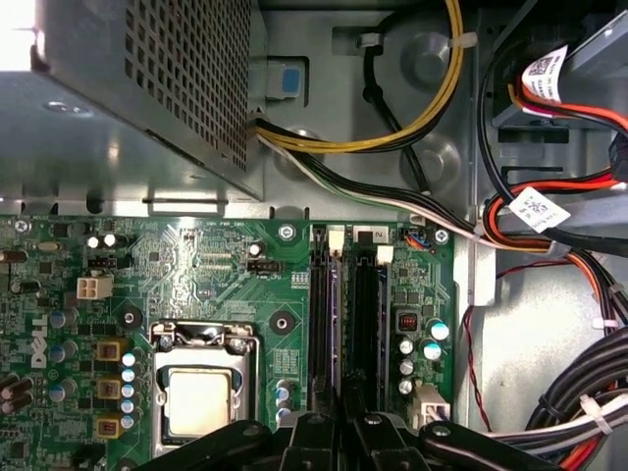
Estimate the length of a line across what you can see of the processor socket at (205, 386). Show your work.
True size: about 4.9 cm
Opposite edges: (153, 388), (258, 386)
Size in the image = sqrt((258 - 153)^2 + (388 - 386)^2) = 105 px
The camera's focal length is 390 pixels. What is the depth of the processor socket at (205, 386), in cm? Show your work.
Depth = focal length * true size / size in the image = 390 * 4.9 / 105 = 18.2 cm
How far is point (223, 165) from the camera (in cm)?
12.6
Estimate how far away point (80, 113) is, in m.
0.061
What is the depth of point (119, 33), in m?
0.062
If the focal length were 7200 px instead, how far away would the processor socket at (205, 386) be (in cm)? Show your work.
Depth = focal length * true size / size in the image = 7200 * 4.9 / 105 = 336.0 cm
